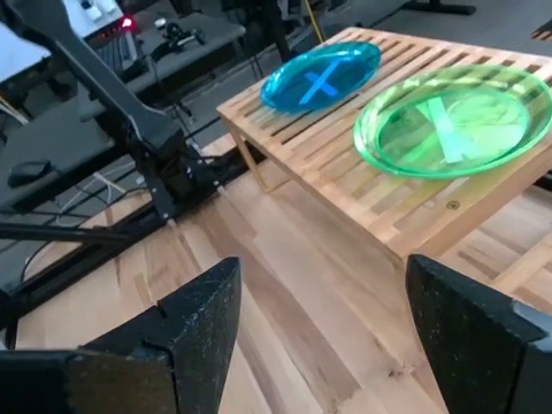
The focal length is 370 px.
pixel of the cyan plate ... (x=319, y=76)
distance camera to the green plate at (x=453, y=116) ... 12.8 inches
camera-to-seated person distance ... no seated person in view
